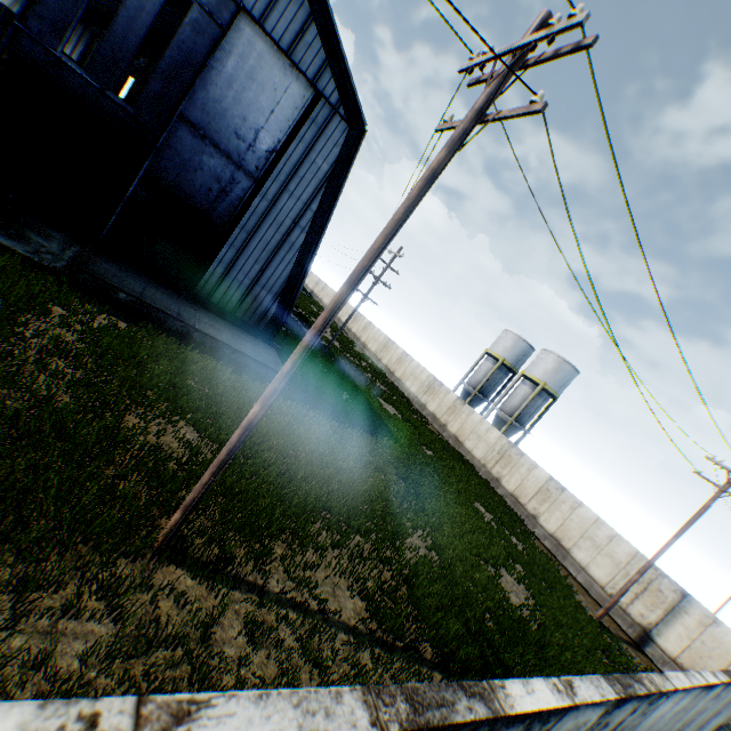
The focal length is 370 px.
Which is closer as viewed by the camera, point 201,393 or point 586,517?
point 201,393

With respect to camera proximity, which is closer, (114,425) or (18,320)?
(114,425)

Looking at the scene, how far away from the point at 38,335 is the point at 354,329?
45.9 m

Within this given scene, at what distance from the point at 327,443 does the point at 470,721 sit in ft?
39.9

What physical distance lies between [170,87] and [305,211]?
21.3 ft

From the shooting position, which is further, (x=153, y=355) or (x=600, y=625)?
(x=600, y=625)

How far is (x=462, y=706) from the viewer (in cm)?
232

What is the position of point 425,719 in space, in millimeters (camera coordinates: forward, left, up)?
(2068, -339, -2000)

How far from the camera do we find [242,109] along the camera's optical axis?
1470cm

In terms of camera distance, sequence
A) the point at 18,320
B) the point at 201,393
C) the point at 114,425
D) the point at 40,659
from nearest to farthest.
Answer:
the point at 40,659, the point at 114,425, the point at 18,320, the point at 201,393

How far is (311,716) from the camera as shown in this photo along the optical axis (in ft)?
5.51

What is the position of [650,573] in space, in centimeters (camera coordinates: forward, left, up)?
(1934, -1508, -1103)

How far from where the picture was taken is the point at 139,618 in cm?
505

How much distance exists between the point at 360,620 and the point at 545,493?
69.7 ft

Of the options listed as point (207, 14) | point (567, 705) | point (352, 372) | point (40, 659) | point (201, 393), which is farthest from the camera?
point (352, 372)

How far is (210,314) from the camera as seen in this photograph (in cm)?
1700

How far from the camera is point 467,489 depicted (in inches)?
867

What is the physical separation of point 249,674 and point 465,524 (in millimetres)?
12400

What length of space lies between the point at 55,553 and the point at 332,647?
4.78m

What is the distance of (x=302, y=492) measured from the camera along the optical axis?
10.2 metres

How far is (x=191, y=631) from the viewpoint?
5492mm

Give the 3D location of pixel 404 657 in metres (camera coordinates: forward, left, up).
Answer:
(7.82, -0.84, -6.24)

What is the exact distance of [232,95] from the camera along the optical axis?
47.2 ft
